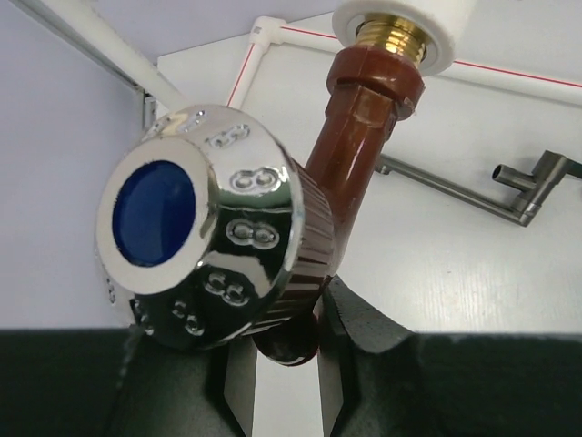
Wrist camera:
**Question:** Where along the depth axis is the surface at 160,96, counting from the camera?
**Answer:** 15.5 inches

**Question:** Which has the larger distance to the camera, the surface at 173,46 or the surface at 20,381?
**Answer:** The surface at 173,46

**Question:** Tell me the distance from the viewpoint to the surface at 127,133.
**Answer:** 25.3 inches

